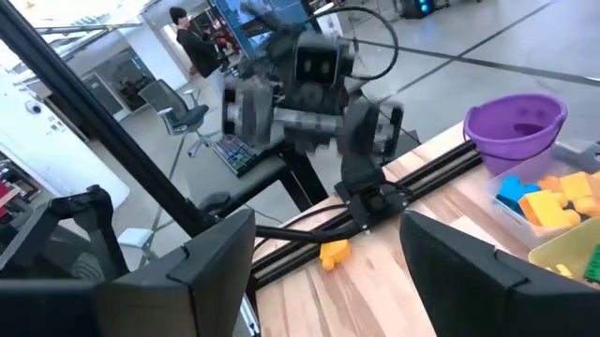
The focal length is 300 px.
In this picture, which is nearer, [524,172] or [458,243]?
[458,243]

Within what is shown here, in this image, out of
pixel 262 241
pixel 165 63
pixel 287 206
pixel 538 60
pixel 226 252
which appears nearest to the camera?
pixel 226 252

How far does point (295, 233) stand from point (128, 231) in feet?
4.01

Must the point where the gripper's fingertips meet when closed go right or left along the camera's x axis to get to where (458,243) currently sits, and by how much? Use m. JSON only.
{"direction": "right", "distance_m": 0.030}

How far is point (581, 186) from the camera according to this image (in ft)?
1.52

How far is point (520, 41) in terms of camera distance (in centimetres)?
282.7

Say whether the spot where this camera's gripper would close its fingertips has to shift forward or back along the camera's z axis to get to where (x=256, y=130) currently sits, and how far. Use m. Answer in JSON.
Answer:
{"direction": "forward", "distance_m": 0.190}

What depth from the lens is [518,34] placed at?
2.95 meters

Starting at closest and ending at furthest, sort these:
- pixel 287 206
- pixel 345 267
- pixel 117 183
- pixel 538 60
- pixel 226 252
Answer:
pixel 226 252 < pixel 345 267 < pixel 287 206 < pixel 538 60 < pixel 117 183

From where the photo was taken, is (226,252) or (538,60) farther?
(538,60)

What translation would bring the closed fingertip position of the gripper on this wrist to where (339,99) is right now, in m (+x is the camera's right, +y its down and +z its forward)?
(0.030, -0.091, 0.207)

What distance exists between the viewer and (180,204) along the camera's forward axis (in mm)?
602

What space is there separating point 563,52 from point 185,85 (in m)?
4.80

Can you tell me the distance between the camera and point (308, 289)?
0.67 metres

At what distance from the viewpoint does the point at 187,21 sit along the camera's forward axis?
4.35 metres

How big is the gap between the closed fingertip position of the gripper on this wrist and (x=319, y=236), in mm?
619

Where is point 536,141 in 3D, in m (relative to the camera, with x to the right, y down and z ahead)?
(0.420, -0.049, 0.536)

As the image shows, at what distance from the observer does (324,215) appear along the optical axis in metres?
0.84

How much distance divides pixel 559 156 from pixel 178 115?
14.503 feet

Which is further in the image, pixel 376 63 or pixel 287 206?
pixel 376 63

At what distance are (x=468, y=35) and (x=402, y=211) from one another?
360.3cm

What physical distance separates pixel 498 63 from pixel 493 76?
9.90 inches

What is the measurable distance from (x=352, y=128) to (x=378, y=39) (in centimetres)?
508.4

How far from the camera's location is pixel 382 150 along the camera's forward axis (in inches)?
12.57

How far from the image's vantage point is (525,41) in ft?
9.16

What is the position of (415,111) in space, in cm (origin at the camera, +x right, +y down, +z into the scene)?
(103.4, -51.8, 272.4)

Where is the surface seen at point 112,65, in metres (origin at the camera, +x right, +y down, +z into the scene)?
(-2.936, -1.616, 4.706)
